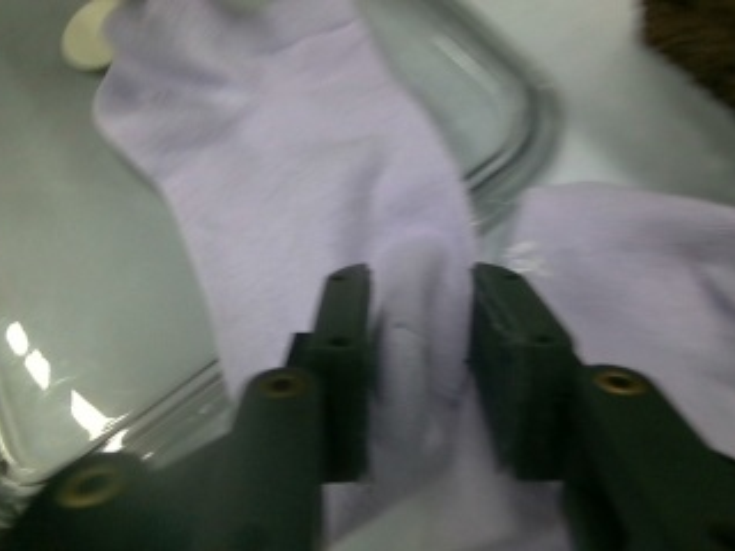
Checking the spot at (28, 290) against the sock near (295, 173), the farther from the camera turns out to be the spot at (28, 290).
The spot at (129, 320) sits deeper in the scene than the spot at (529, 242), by 4.1 cm.
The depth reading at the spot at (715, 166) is 13.1 cm.
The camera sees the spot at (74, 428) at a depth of 14.4 cm.
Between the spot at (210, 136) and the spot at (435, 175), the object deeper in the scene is the spot at (210, 136).
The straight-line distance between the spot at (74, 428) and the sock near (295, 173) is 9.6 cm.
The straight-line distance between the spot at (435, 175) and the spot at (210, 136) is 8.3 cm.
